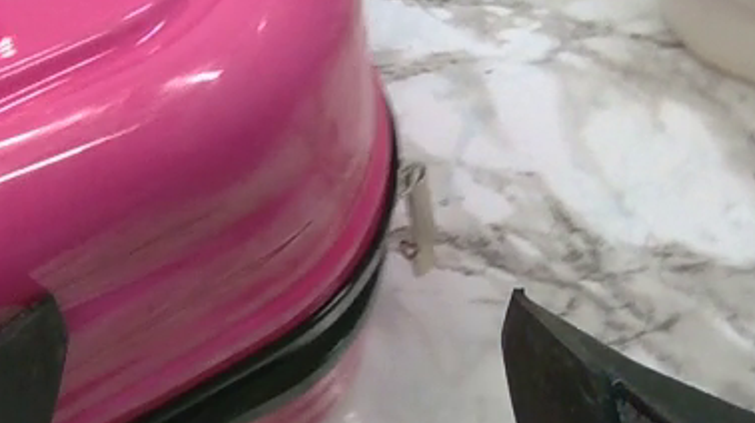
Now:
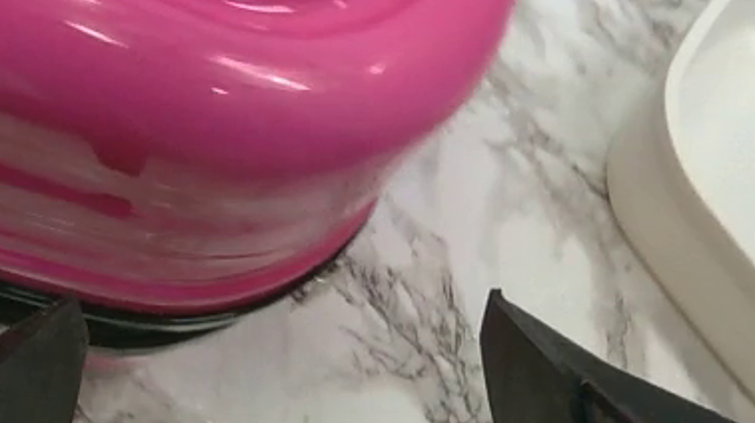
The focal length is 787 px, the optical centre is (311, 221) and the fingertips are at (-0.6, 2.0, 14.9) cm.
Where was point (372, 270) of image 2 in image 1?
[477, 234]
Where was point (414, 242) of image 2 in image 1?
[505, 189]
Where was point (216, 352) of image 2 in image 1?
[367, 377]
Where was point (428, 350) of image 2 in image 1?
[569, 280]
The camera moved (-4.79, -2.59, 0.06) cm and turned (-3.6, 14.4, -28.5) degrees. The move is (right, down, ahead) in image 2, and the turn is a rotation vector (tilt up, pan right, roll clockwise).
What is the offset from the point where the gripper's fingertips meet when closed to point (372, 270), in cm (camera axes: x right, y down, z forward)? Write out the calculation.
Match in image 1: (477, 234)
Lens distortion: small
With the camera's turn undone = (477, 234) rotated by (3.6, -14.4, 28.5) degrees = (271, 215)
Parallax in x = 271 - 372 = -101 px
Pixels from centre = 271 - 311 = -40 px
Depth = (focal length · move right - pixels from centre · move ahead) / parallax = (787 · (-4.79) - (-40) · 0.06) / (-101) = (-3769.73 - (-2.4)) / (-101) = -3767.33 / (-101) = 37.3 cm
Right of the camera = (x - centre x) · depth / focal length = (372 - 311) · 37.3 / 787 = 2.9 cm
Down from the camera = (y - centre y) · depth / focal length = (270 - 221) · 37.3 / 787 = 2.3 cm
From the fingertips = (right, down, depth) - fingertips = (2.9, 2.3, 37.3) - (-0.6, 2.0, 14.9) = (3.5, 0.3, 22.4) cm
Between the fingers? no
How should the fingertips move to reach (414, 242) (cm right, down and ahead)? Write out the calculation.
Match in image 1: (505, 189)
Lens distortion: small
With the camera's turn undone = (505, 189) rotated by (3.6, -14.4, 28.5) degrees = (315, 189)
Parallax in x = 315 - 414 = -99 px
Pixels from centre = 315 - 311 = 4 px
Depth = (focal length · move right - pixels from centre · move ahead) / parallax = (787 · (-4.79) - 4 · 0.06) / (-99) = (-3769.73 - 0.24) / (-99) = -3769.97 / (-99) = 38.1 cm
Right of the camera = (x - centre x) · depth / focal length = (414 - 311) · 38.1 / 787 = 5.0 cm
Down from the camera = (y - centre y) · depth / focal length = (242 - 221) · 38.1 / 787 = 1.0 cm
From the fingertips = (right, down, depth) - fingertips = (5.0, 1.0, 38.1) - (-0.6, 2.0, 14.9) = (5.6, -1.0, 23.2) cm
Between the fingers? no
